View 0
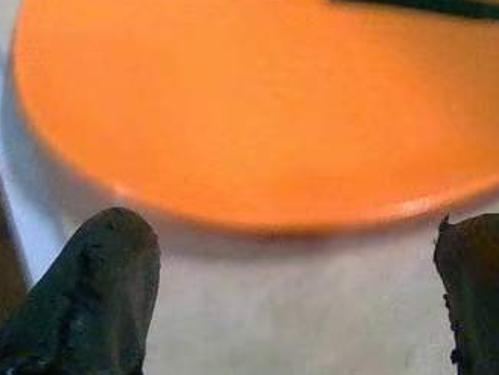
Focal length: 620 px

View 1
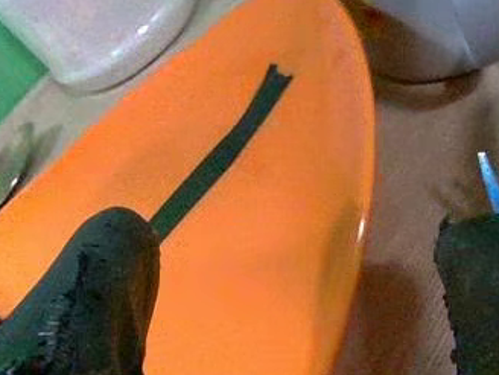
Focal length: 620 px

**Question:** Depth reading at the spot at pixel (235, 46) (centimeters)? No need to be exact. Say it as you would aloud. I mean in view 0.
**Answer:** Twenty-two centimetres

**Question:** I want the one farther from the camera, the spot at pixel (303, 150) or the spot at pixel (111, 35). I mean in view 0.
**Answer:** The spot at pixel (111, 35)

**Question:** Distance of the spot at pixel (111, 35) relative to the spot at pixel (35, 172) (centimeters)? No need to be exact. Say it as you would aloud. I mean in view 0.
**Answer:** Six centimetres

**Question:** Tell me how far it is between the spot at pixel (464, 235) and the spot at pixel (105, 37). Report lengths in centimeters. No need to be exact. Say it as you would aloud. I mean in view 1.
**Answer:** Thirty-one centimetres

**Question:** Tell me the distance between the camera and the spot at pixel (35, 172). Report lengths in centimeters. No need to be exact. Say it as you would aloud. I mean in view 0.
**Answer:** Nineteen centimetres

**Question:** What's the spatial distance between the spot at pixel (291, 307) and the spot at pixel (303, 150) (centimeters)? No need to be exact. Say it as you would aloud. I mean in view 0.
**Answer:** Five centimetres

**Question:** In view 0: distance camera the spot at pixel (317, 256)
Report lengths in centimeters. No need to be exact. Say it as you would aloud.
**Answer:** Seventeen centimetres

